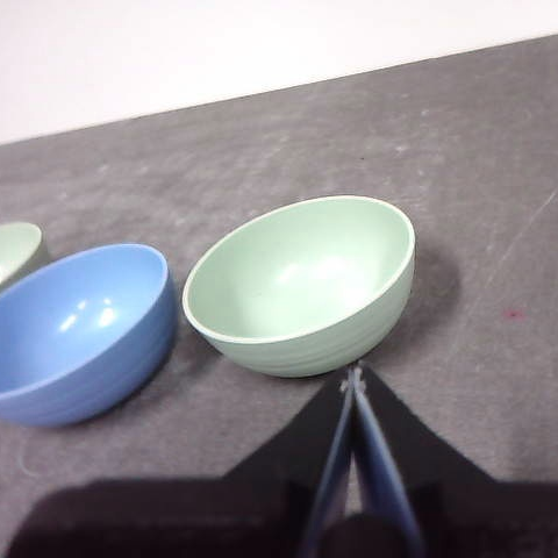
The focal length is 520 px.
Question: Along the gripper's forward direction, how far do the fingertips have left to the green bowl at 300,291 in centimeters? Tell me briefly.
Answer: The green bowl at 300,291: 21cm.

Question: Is the gripper's aim off the green bowl at 300,291 by no more than 3.5cm? True or false?
Answer: false

Question: For the blue bowl at 72,337, what's the left/right correction for the gripper in centimeters? Tell me briefly.
Answer: Should be 20cm left.

